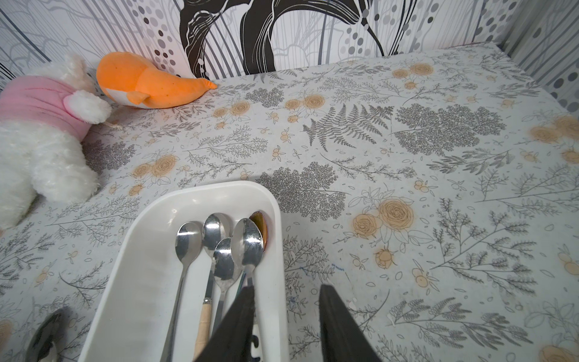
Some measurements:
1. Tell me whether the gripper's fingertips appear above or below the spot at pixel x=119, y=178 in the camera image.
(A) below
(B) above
A
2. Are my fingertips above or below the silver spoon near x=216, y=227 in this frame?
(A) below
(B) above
A
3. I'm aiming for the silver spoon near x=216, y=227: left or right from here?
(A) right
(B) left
B
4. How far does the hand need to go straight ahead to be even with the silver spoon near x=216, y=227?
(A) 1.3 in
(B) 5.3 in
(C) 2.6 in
B
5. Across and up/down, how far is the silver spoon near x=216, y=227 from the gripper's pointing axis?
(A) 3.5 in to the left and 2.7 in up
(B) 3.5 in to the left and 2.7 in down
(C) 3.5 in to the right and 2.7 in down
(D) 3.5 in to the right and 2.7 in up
B
